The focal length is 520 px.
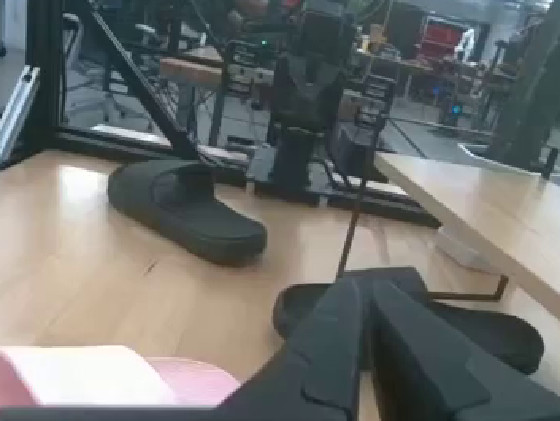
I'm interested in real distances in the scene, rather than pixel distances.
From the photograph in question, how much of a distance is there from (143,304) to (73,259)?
0.10 meters

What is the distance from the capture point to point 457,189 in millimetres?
422

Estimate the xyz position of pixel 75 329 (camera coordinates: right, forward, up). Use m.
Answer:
(-0.153, 0.394, -0.090)

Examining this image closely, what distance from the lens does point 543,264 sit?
294 millimetres

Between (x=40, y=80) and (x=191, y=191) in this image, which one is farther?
(x=40, y=80)

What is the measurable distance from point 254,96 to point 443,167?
0.733 feet

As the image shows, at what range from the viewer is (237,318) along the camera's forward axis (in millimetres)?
448

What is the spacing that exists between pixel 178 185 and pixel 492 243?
1.263 ft

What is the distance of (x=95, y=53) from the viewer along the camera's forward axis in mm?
770

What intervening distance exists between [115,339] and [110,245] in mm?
159

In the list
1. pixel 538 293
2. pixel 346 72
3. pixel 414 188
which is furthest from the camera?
pixel 346 72

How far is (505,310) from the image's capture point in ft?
1.85

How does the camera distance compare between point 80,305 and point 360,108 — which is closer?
point 80,305

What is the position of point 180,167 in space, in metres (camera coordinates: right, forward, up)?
(-0.114, 0.608, 0.049)

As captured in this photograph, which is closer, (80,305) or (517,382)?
(517,382)

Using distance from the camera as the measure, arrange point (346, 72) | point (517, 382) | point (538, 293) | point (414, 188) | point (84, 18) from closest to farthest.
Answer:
point (517, 382) → point (538, 293) → point (414, 188) → point (346, 72) → point (84, 18)

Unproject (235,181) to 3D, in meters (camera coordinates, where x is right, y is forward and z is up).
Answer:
(-0.065, 0.775, 0.041)

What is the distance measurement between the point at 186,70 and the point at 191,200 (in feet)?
4.77

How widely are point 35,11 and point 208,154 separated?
29.7cm

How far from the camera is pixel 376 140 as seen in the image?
20.11 inches

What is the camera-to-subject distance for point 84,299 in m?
0.43

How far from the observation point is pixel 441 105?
4199 mm

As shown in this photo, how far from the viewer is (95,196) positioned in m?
0.64
